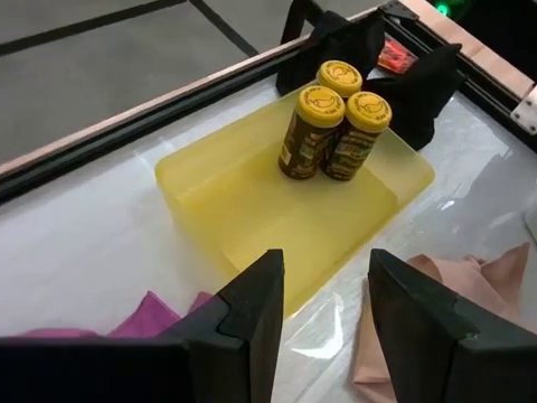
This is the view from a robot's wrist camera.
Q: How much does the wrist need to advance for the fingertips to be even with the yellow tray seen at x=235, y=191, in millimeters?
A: About 300 mm.
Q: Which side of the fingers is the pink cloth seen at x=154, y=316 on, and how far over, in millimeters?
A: My estimate is 124 mm to the left.
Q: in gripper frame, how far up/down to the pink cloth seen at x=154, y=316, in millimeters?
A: It's 126 mm down in the gripper's frame.
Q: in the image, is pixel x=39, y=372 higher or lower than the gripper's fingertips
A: Pixel x=39, y=372 is lower in the image.
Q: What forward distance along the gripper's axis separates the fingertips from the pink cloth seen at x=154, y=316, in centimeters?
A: Estimated 14.3 cm.
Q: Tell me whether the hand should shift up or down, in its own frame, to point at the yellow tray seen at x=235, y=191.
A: It's down.
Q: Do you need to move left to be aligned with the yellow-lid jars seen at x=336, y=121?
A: no
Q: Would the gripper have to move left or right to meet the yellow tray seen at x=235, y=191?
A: Looks like left.
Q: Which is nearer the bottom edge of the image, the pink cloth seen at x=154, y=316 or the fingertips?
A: The pink cloth seen at x=154, y=316 is closer to the bottom edge than the fingertips.
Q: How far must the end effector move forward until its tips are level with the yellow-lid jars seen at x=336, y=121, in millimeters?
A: Approximately 271 mm.
